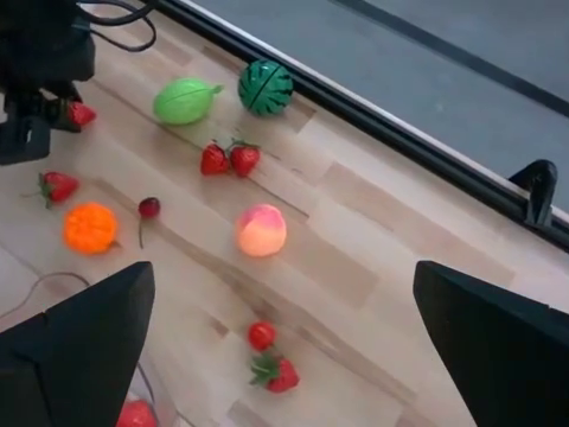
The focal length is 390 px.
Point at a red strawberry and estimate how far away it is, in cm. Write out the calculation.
Position in the image: (215, 164)
Endpoints: (215, 144), (215, 173)
Size in pixels = 173 − 144 = 29 px
Real size ≈ 3.2 cm
Distance = focal length × real size / size in pixels = 390 × 3.2 / 29 = 43.0 cm
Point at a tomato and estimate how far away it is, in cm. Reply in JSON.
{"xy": [262, 333], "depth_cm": 35.9}
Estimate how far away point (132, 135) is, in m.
0.46
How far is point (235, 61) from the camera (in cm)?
50.0
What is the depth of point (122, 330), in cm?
8.5
